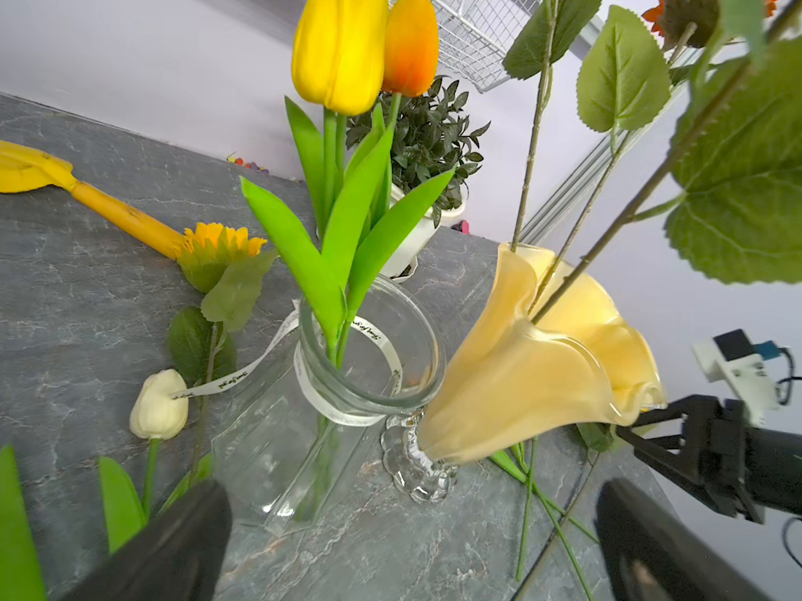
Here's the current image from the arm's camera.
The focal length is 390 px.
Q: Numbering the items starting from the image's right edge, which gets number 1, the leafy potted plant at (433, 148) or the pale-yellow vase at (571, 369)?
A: the pale-yellow vase
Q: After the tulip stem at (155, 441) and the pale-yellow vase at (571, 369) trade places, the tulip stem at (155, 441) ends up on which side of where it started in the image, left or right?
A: right
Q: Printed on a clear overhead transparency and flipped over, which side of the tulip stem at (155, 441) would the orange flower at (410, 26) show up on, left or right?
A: left
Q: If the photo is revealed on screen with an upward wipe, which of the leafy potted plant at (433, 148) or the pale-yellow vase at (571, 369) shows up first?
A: the pale-yellow vase
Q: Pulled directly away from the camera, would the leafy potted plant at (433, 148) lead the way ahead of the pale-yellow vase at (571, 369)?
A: yes
